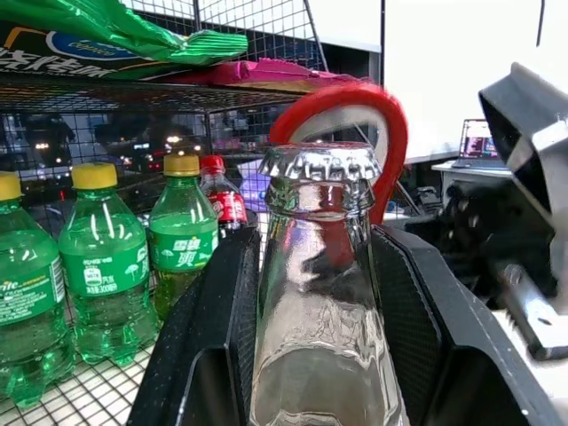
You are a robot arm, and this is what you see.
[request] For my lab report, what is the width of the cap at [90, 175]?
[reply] 2.0 cm
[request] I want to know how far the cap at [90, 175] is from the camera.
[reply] 25.4 cm
